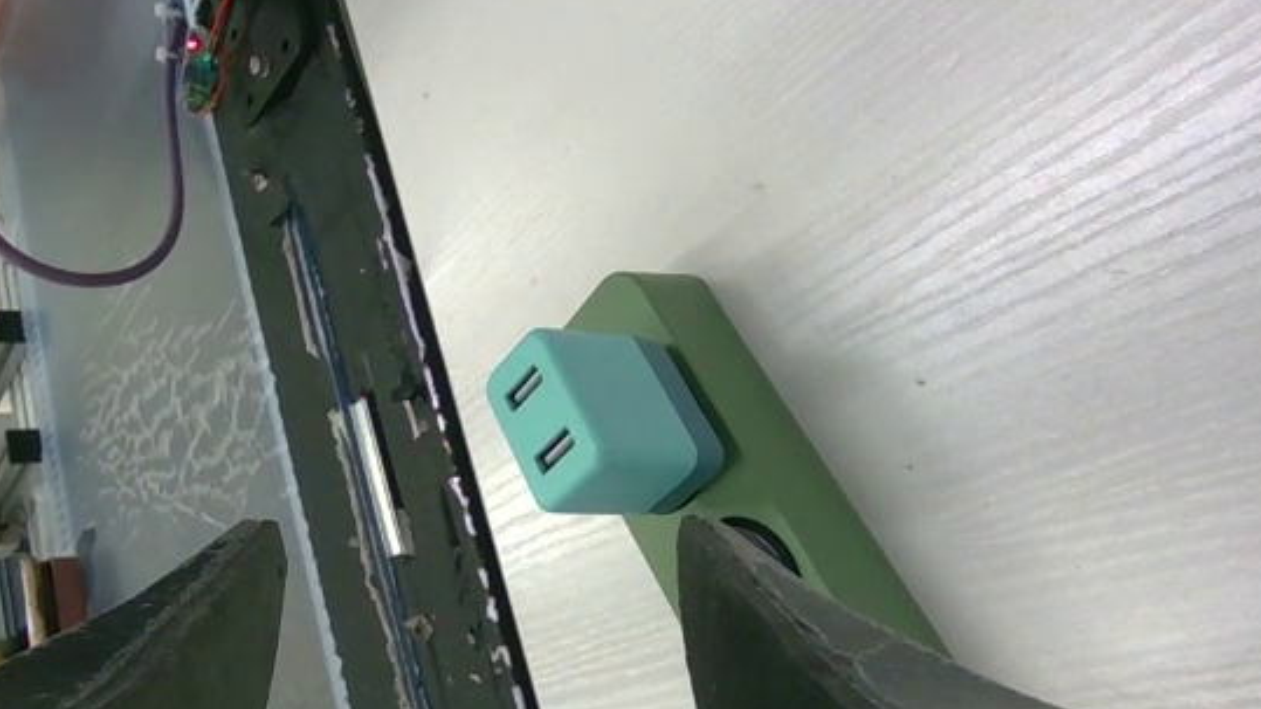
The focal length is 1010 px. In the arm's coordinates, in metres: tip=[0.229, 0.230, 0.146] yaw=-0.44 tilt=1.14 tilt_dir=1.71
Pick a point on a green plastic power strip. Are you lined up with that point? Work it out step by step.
Green plastic power strip: pixel (777, 499)
Going straight down, the gripper lands at: (931, 482)
Gap right in the picture ≈ -0.026 m
Gap up in the picture ≈ -0.004 m
Picture right, in the arm's axes = (cos(yaw), sin(yaw)) = (cos(-0.44), sin(-0.44)) = (0.905, -0.426)
Picture up, in the arm's axes = (-sin(yaw), cos(yaw)) = (0.426, 0.905)
Move = gap right × picture right + gap up × picture up = -0.026 × (0.905, -0.426) + (-0.004) × (0.426, 0.905) = (-0.025, 0.007) m
New position = tip + move = (0.229, 0.230) + (-0.025, 0.007) = (0.204, 0.237) m
Distance to move = √((-0.025)² + 0.007²) = 0.026 m
Lined up (within 0.02 m)? 0.026 ≥ 0.02, so no
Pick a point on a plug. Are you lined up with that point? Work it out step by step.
Plug: pixel (604, 424)
Going straight down, the gripper lands at: (931, 482)
Gap right in the picture ≈ -0.040 m
Gap up in the picture ≈ 0.015 m
Picture right, in the arm's axes = (cos(yaw), sin(yaw)) = (cos(-0.44), sin(-0.44)) = (0.905, -0.426)
Picture up, in the arm's axes = (-sin(yaw), cos(yaw)) = (0.426, 0.905)
Move = gap right × picture right + gap up × picture up = -0.040 × (0.905, -0.426) + 0.015 × (0.426, 0.905) = (-0.030, 0.031) m
New position = tip + move = (0.229, 0.230) + (-0.030, 0.031) = (0.199, 0.261) m
Distance to move = √((-0.030)² + 0.031²) = 0.043 m
Lined up (within 0.02 m)? 0.043 ≥ 0.02, so no
